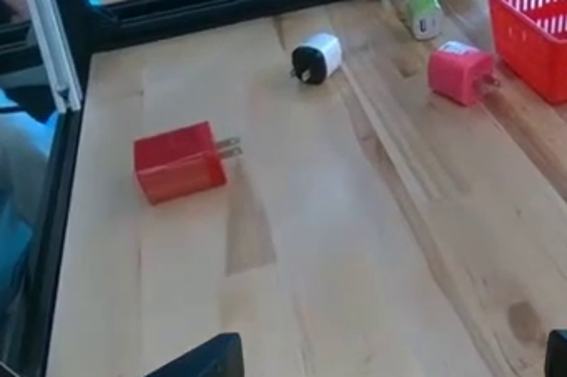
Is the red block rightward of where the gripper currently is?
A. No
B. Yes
A. No
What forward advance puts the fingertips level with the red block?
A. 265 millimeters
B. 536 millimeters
A. 265 millimeters
